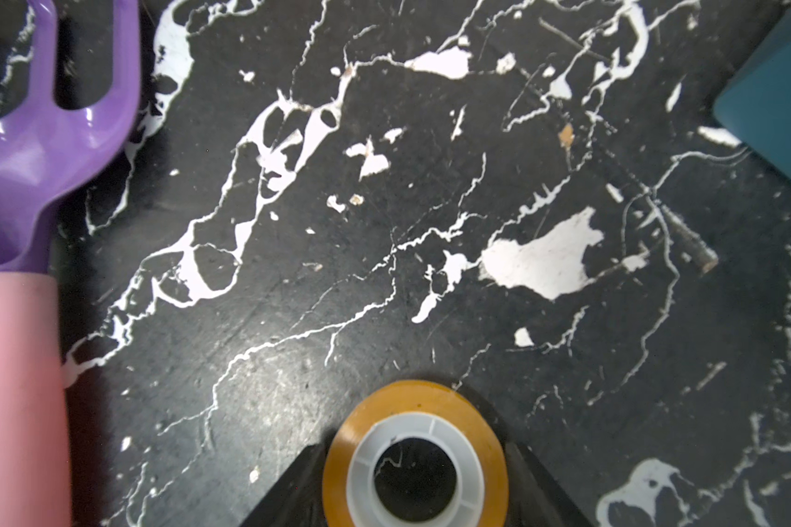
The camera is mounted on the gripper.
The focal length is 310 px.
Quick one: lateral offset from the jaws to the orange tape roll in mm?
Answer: left: 2 millimeters
